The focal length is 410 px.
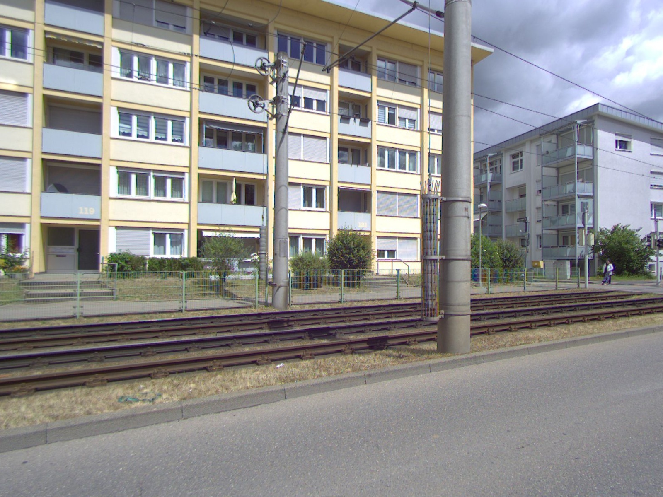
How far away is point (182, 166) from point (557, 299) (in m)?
17.4

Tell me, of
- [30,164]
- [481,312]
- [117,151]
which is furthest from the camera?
[117,151]

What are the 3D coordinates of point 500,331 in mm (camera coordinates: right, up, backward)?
(3476, -1645, -8340)

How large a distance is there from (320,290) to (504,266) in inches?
543

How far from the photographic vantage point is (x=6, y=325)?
30.0ft

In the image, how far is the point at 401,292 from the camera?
16171mm

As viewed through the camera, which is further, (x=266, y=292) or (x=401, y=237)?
(x=401, y=237)

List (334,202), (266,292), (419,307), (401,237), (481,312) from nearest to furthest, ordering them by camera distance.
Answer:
1. (419,307)
2. (481,312)
3. (266,292)
4. (334,202)
5. (401,237)

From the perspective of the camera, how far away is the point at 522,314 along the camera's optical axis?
11.2 metres

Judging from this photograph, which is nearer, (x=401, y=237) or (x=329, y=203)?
(x=329, y=203)

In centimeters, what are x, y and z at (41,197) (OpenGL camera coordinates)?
(-1214, 204, -1722)

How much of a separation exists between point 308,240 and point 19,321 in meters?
14.8

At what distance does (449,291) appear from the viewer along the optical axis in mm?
6224

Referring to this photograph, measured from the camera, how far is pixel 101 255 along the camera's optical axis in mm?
17973

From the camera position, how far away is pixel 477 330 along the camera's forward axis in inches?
350

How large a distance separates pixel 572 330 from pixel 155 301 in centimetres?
1114

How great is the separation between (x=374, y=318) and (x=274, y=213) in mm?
4479

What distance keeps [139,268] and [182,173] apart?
17.8ft

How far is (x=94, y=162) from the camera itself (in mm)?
18943

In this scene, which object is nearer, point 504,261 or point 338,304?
point 338,304

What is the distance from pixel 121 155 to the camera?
18665mm

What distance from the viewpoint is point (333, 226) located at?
22768mm

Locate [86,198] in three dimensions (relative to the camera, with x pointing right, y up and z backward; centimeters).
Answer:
(-1068, 210, -1788)
